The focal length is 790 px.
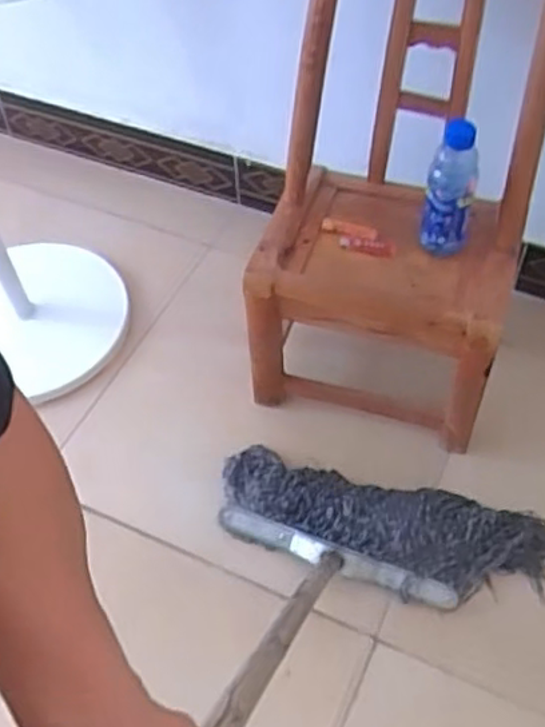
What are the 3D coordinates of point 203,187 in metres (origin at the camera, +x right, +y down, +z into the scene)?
(-0.160, -0.411, 1.844)

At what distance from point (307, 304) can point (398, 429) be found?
12.40 inches

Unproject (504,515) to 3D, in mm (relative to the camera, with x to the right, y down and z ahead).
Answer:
(362, 237, 1215)

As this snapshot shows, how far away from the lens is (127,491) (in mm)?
1386

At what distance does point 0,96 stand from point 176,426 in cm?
104.2

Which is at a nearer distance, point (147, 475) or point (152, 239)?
point (147, 475)

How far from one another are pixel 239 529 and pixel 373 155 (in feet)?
2.079

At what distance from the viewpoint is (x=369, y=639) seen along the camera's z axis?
1139 millimetres

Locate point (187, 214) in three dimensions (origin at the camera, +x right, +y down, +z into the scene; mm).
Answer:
(-194, -341, 1805)

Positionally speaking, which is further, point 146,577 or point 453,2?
point 146,577

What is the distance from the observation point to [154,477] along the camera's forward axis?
4.575ft

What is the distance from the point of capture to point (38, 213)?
1.790 m

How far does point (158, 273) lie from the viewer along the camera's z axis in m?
1.641

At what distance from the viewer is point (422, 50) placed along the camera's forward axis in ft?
3.793

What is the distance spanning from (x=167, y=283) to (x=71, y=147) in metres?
0.566

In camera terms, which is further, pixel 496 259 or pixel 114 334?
pixel 114 334

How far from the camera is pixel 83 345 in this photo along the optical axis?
4.930 ft

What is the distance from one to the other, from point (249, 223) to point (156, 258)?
0.213m

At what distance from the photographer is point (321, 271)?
47.99 inches

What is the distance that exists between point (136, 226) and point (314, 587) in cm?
106.4

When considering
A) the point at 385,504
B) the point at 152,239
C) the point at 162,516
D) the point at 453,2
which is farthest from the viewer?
the point at 152,239

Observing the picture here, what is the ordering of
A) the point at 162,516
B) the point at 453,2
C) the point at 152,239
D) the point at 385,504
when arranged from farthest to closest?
the point at 152,239 → the point at 162,516 → the point at 385,504 → the point at 453,2

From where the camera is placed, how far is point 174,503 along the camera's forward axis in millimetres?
1369
